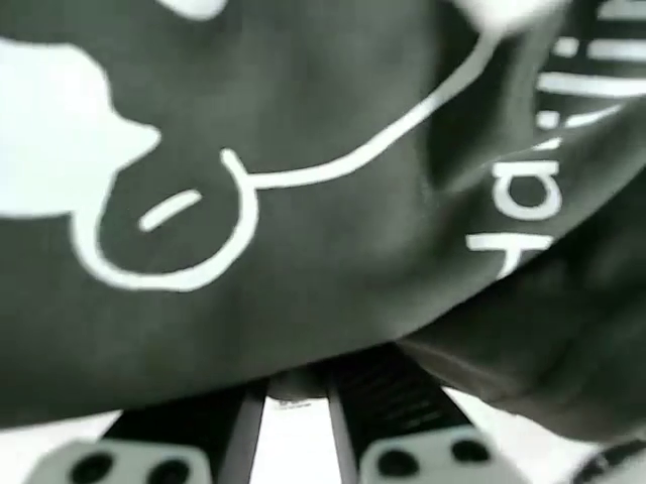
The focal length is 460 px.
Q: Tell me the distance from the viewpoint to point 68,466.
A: 7.0 centimeters
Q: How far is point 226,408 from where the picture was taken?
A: 9.0 centimeters
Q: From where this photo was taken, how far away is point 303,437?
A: 13.2 centimeters
